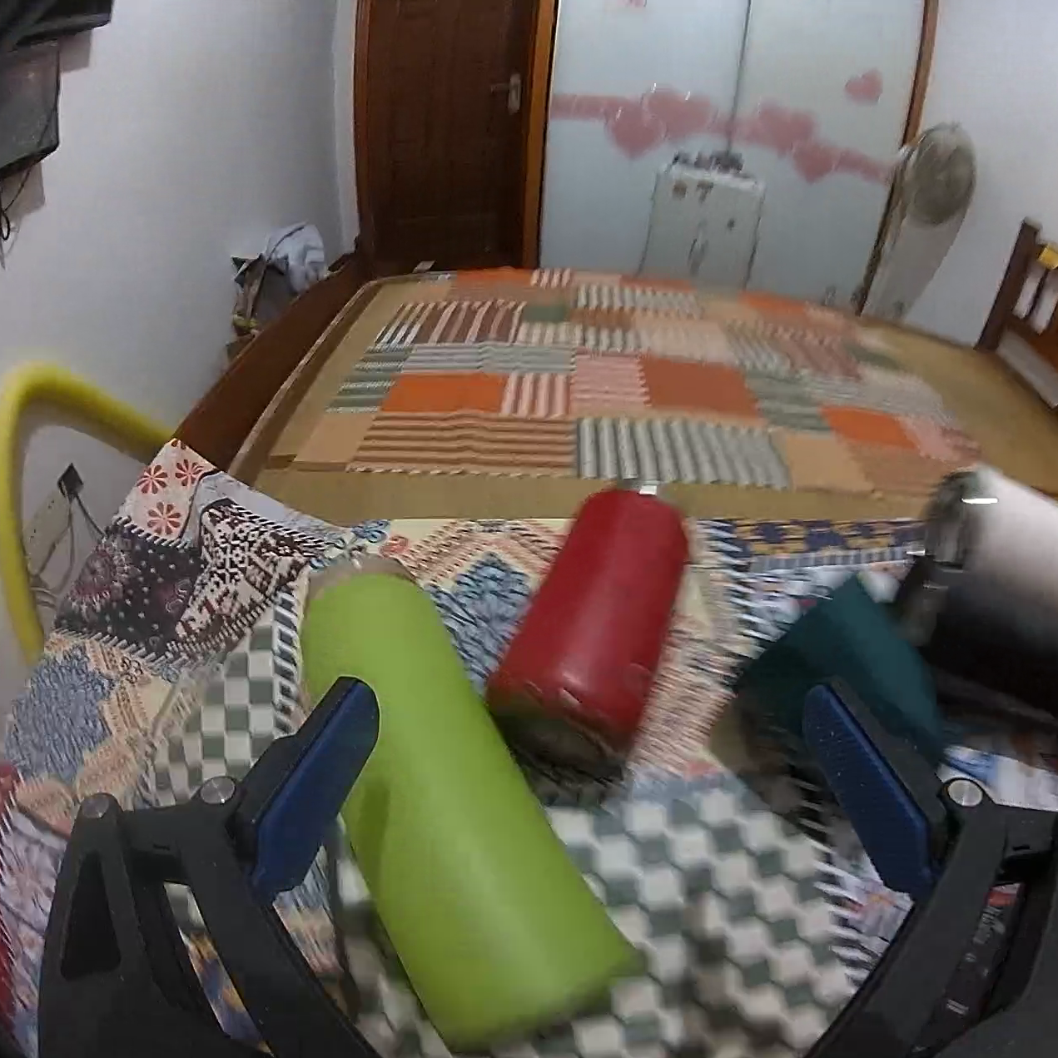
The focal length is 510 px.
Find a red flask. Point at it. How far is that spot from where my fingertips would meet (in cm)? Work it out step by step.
Where the fingertips would meet: pixel (591, 669), depth ≈ 13.1 cm
Red flask: pixel (599, 625), depth ≈ 17.4 cm
Forward = object depth - fingertip depth = 17.4 - 13.1 = 4.3 cm
Right of the fingertips ≈ 0.3 cm
Down from the fingertips ≈ -0.4 cm
Total distance = sqrt(forward^2 + right^2 + down^2) = sqrt(4.3^2 + 0.3^2 + (-0.4)^2) = 4.3 cm
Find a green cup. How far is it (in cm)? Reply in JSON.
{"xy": [449, 808], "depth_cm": 12.0}
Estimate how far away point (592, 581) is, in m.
0.189
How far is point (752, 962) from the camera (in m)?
0.131
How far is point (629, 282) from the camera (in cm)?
110.8
